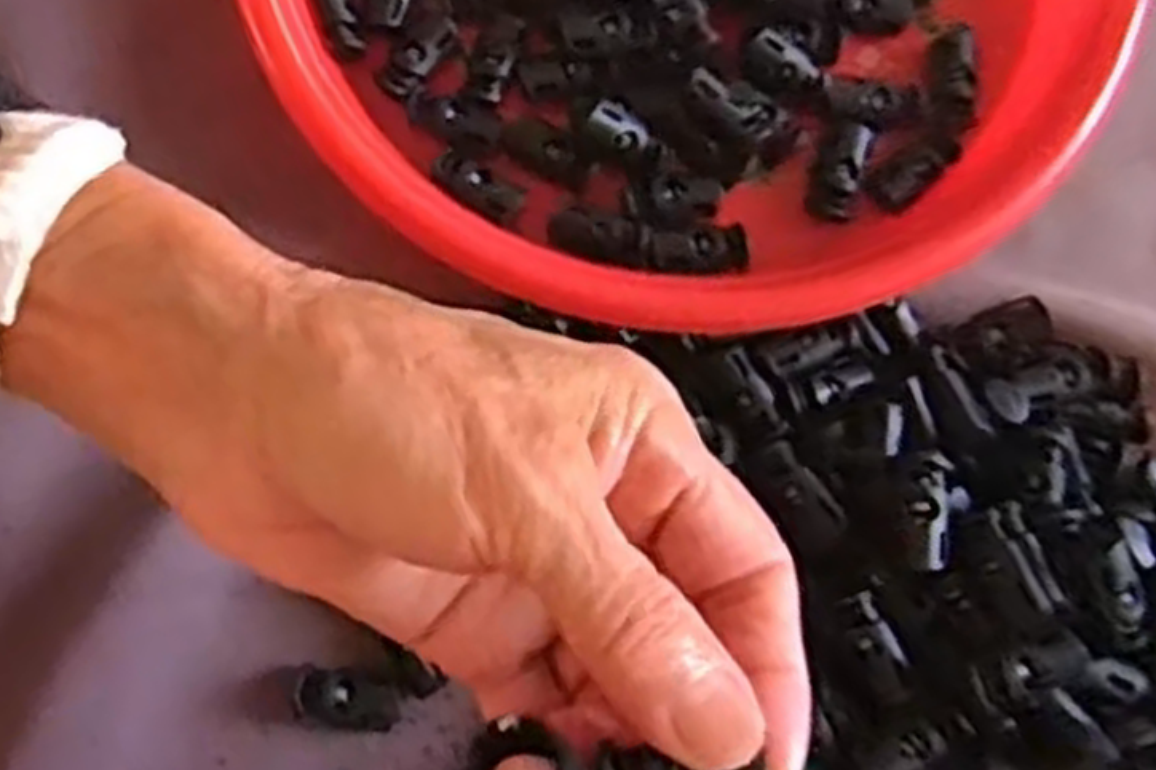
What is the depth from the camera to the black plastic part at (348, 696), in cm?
32.4
